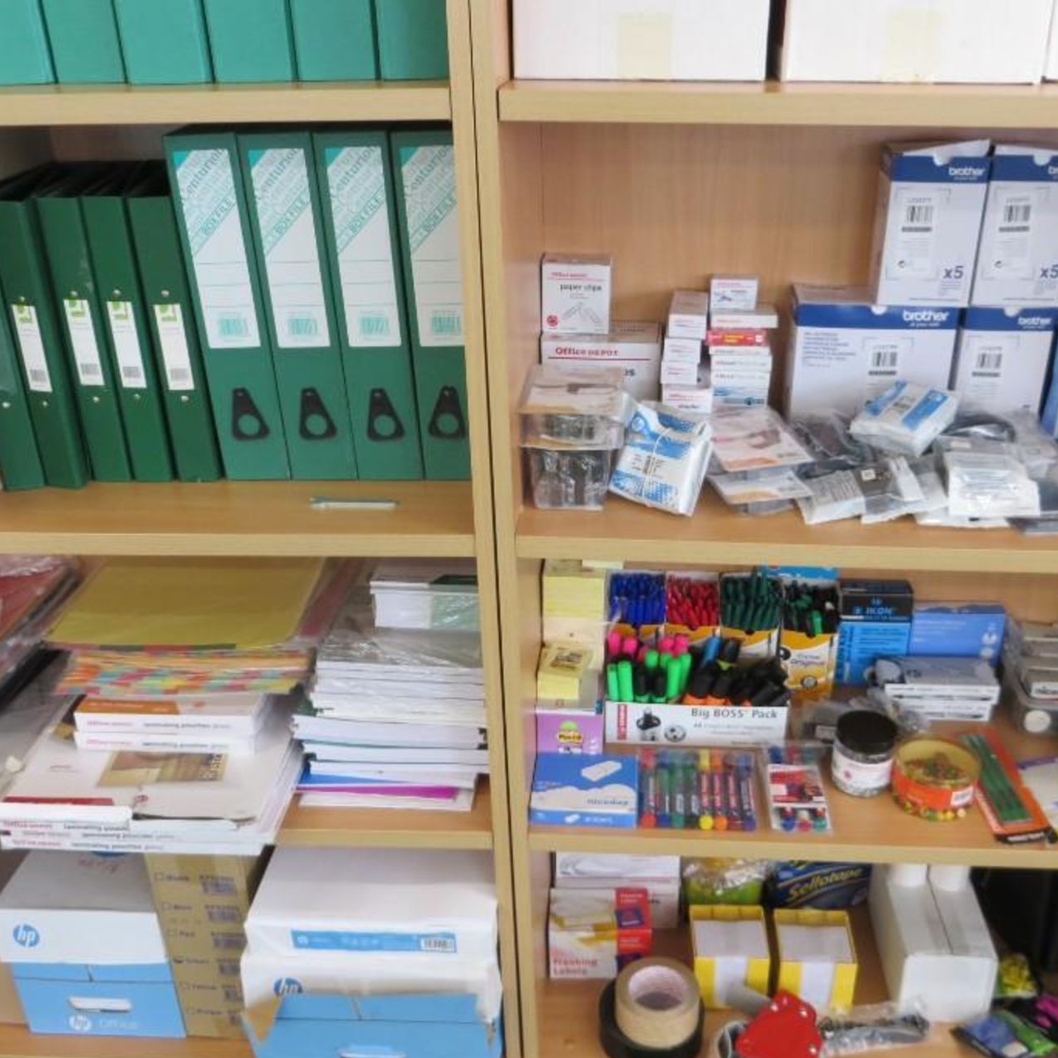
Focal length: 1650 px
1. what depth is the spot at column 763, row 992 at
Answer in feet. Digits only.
5.9
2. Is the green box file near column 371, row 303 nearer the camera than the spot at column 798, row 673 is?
yes
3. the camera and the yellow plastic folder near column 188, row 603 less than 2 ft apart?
no
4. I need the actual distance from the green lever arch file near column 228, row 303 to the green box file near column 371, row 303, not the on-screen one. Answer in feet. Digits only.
0.4
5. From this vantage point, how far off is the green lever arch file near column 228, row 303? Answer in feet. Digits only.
4.7
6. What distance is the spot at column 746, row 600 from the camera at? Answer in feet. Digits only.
5.7
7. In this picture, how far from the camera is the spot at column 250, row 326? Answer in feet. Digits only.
4.8
